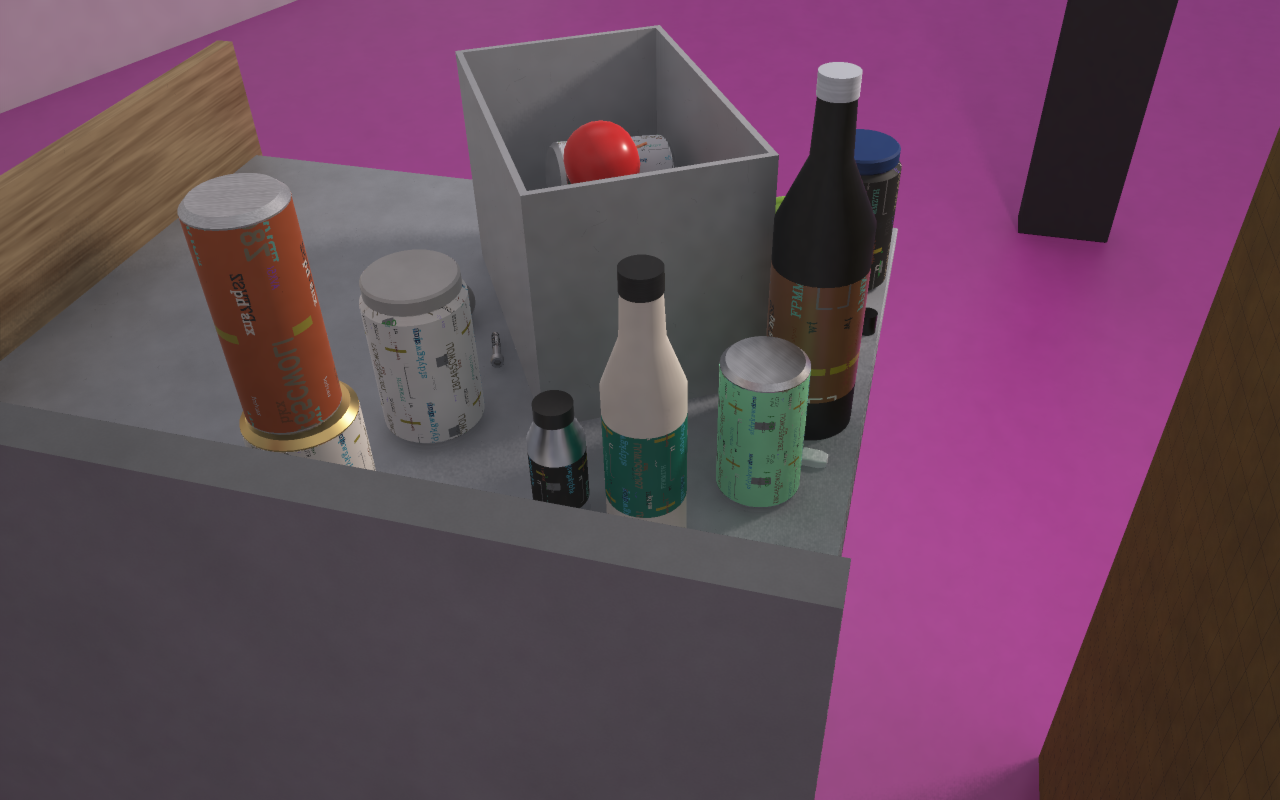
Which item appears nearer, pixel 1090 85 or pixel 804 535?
pixel 804 535

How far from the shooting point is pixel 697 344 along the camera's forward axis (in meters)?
0.887

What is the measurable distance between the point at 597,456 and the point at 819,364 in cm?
19.5

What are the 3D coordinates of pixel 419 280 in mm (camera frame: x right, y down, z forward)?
(-170, -92, 813)

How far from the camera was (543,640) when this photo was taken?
1.144 ft

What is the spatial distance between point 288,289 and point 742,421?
352 millimetres

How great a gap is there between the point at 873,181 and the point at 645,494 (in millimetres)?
406

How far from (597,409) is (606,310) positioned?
3.93 inches

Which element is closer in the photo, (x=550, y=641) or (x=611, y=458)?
(x=550, y=641)

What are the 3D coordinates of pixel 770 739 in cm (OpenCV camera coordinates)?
(4.3, 11.2, 34.8)

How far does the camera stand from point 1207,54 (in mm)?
3861

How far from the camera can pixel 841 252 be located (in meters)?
0.763

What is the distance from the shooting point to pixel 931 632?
72.32 inches

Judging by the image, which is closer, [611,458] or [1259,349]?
[611,458]

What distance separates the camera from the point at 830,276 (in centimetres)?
77.5

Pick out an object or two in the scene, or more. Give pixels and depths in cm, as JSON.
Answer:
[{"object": "bottle", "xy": [825, 255], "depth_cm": 76.4}, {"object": "jar", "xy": [422, 345], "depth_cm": 81.3}]

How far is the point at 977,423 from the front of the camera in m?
2.270

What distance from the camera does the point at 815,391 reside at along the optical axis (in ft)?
2.763
